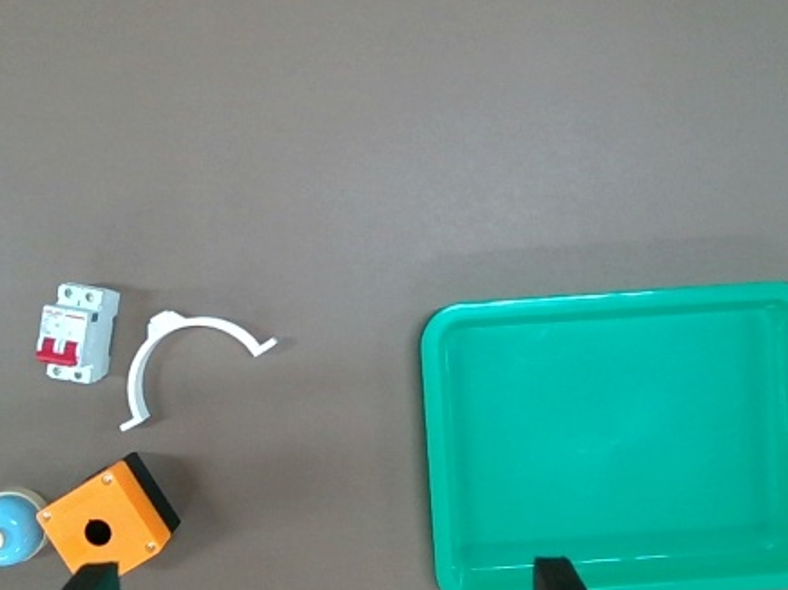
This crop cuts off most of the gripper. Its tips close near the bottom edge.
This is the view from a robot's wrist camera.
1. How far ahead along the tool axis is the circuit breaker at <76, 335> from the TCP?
0.386 metres
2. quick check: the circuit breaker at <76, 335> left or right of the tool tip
Left
